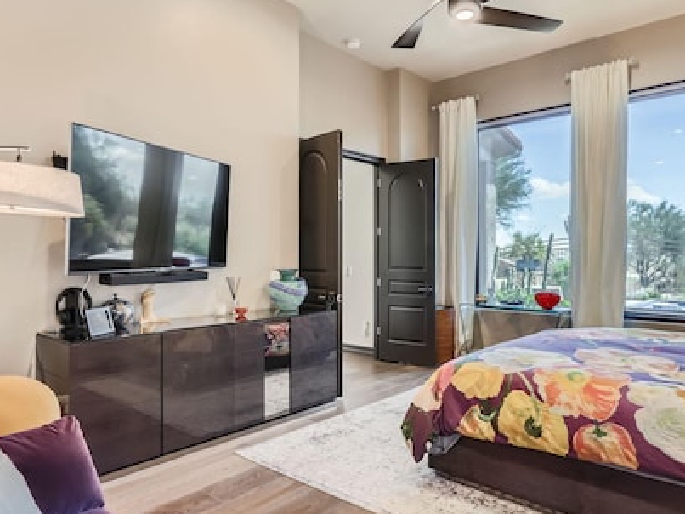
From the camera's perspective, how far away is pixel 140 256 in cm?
331

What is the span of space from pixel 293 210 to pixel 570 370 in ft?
9.26

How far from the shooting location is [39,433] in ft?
5.61

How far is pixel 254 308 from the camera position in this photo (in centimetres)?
423

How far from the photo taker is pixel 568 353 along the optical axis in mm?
2841

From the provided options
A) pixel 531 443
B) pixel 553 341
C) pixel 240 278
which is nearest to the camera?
pixel 531 443

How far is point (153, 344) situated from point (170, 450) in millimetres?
668

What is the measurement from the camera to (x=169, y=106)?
3678mm

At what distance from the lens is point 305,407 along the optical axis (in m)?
4.00

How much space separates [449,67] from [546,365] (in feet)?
14.3

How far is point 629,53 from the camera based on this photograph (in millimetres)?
4778

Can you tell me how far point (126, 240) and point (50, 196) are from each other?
928mm

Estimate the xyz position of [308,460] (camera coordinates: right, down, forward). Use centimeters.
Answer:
(-20, 123, 309)

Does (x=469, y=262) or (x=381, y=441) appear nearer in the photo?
(x=381, y=441)

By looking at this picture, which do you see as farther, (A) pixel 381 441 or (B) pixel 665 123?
(B) pixel 665 123

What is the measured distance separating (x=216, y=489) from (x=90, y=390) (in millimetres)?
856

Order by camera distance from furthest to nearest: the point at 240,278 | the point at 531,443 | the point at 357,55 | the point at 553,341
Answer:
1. the point at 357,55
2. the point at 240,278
3. the point at 553,341
4. the point at 531,443

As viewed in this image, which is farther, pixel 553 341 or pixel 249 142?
pixel 249 142

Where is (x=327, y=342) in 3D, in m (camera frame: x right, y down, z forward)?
(-0.12, 0.70, 4.18)

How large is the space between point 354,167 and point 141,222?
3.68m

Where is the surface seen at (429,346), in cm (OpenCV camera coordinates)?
(97, 99, 560)

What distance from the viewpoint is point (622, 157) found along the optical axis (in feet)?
15.4

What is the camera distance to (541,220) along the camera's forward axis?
18.2ft
